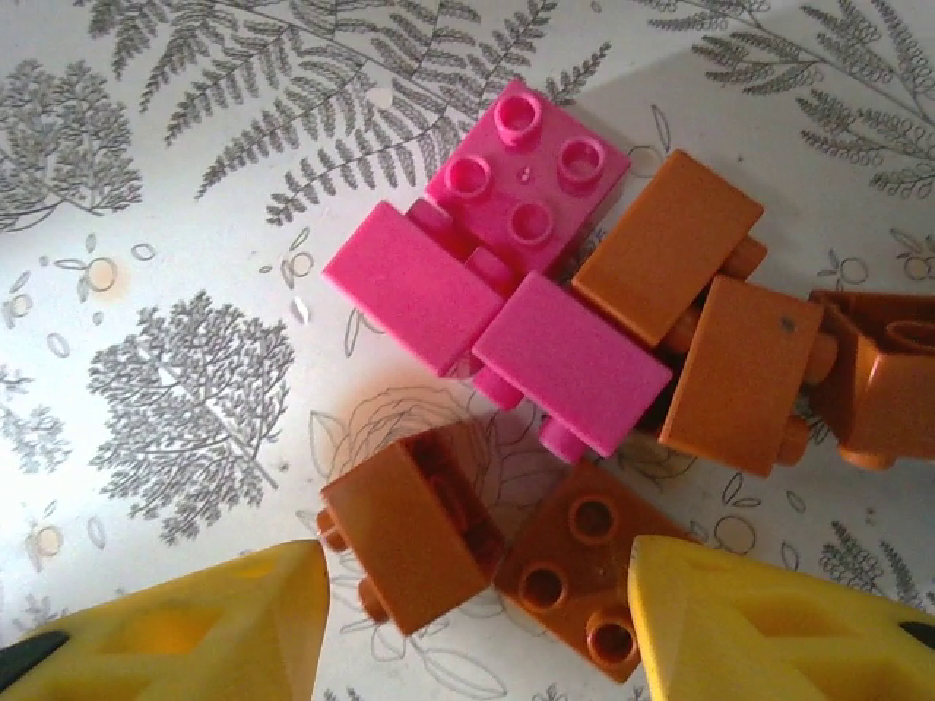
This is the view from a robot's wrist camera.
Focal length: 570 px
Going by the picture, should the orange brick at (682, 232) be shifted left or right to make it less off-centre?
left
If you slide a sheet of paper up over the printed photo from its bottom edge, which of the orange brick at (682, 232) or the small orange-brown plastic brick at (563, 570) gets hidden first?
the small orange-brown plastic brick
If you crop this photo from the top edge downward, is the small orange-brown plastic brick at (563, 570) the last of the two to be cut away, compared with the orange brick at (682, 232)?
yes
